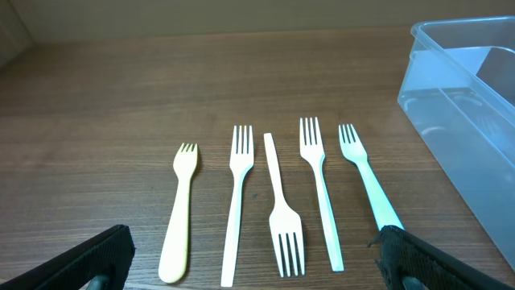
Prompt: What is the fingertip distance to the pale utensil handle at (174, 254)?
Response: About 157 mm straight-line.

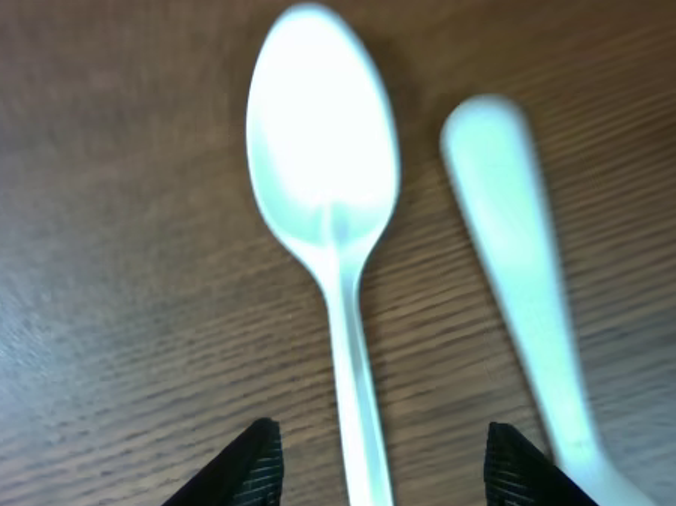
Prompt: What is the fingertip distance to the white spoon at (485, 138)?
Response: About 81 mm straight-line.

